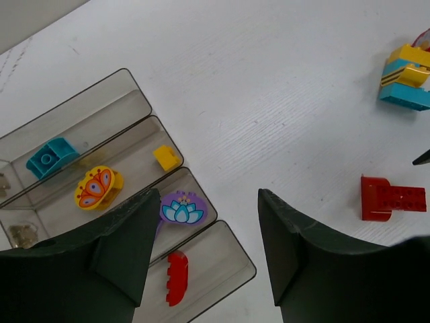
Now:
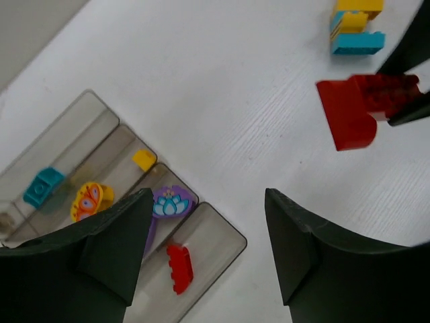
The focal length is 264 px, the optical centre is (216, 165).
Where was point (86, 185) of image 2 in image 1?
[98, 168]
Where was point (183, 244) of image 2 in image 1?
[184, 253]
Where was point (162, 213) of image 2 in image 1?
[172, 218]
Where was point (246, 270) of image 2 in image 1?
[242, 295]
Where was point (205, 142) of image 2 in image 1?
[231, 153]
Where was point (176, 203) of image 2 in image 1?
[190, 212]
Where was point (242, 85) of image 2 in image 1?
[282, 105]
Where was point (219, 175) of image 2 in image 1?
[237, 192]
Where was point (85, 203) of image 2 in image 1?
[93, 187]
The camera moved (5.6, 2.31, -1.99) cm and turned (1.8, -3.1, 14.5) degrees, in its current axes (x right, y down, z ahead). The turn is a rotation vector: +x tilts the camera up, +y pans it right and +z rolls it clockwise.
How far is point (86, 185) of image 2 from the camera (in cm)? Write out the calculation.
Same point in image 1: (98, 168)
Lens distortion: small
Corrected for the turn = (98, 168) rotated by (-1.8, 3.1, -14.5) degrees = (120, 203)
Parallax in x = 120 - 86 = 34 px
Pixels from centre = 120 - 216 = -96 px
Depth = (focal length × move right - pixels from centre × move ahead) / parallax = (264 × 5.6 - (-96) × (-1.99)) / 34 = (1478.4 - 191.04) / 34 = 1287.36 / 34 = 37.9 cm
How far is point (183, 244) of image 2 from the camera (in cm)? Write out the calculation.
Same point in image 1: (184, 253)
Lens distortion: small
Corrected for the turn = (184, 253) rotated by (-1.8, 3.1, -14.5) degrees = (222, 265)
Parallax in x = 222 - 183 = 39 px
Pixels from centre = 222 - 216 = 6 px
Depth = (focal length × move right - pixels from centre × move ahead) / parallax = (264 × 5.6 - 6 × (-1.99)) / 39 = (1478.4 - (-11.94)) / 39 = 1490.34 / 39 = 38.2 cm
